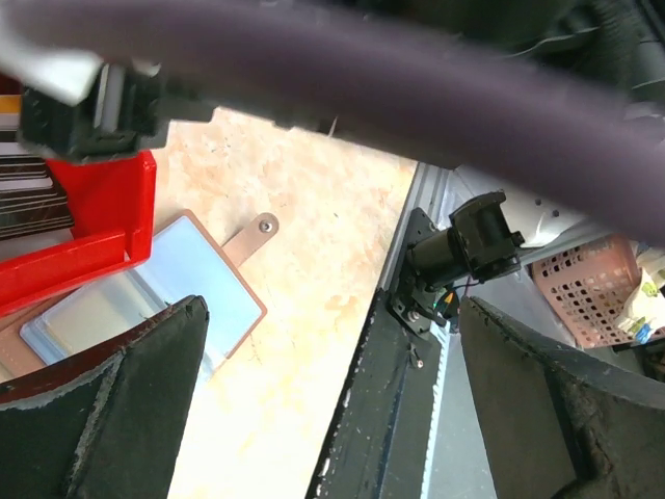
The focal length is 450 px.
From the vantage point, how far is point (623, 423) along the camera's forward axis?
2.58 inches

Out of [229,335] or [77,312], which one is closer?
[77,312]

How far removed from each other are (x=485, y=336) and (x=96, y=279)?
0.703ft

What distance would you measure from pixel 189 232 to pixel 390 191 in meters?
0.34

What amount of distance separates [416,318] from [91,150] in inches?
16.94

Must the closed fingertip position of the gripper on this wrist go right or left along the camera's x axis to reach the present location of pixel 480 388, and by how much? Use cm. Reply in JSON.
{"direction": "right", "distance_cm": 4.2}

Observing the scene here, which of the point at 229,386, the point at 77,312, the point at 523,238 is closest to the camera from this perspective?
the point at 77,312

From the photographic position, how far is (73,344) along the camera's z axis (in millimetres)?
251

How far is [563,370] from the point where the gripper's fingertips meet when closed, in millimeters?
78

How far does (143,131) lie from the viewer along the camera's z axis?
0.14 m

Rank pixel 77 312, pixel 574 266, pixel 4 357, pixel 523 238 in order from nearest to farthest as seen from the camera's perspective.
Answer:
pixel 4 357, pixel 77 312, pixel 523 238, pixel 574 266

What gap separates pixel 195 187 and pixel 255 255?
0.07m

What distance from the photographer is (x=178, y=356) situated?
0.397ft

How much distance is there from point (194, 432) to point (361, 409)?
0.554ft

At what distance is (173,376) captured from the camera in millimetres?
118

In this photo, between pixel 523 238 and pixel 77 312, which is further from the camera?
pixel 523 238

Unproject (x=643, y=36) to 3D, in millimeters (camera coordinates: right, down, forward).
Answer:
(111, -76, 158)

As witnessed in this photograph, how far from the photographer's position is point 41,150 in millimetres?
126

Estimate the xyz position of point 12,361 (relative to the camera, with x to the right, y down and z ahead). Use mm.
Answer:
(-166, 58, 230)

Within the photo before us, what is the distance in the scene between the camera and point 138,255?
0.27 meters

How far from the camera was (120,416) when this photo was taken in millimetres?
88

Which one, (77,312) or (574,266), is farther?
(574,266)

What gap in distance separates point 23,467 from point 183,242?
0.896 feet

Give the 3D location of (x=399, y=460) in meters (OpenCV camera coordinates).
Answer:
(0.062, 0.195, 0.415)

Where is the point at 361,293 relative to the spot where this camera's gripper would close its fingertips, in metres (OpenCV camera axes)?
(0.030, 0.027, 0.327)

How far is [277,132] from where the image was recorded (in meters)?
0.47

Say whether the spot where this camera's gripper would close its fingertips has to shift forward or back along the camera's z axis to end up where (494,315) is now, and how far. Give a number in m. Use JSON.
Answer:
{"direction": "back", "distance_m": 0.025}
